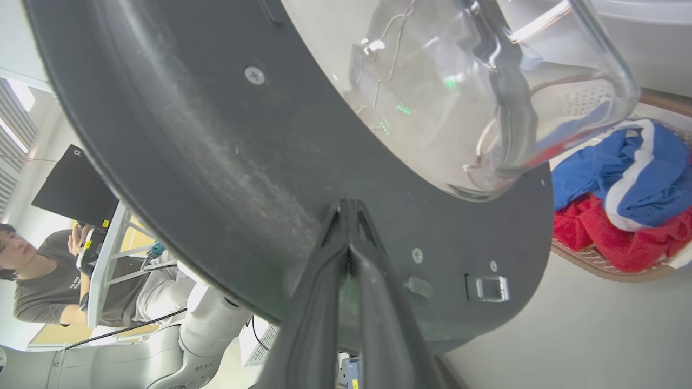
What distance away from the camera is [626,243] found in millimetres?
348

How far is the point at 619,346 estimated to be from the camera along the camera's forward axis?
1.330 feet

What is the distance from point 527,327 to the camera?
0.52m

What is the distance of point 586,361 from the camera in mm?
434

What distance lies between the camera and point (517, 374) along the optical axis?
50.8 centimetres

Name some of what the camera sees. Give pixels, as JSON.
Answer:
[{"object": "small metal latch", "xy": [488, 287]}]

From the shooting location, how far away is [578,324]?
1.494ft
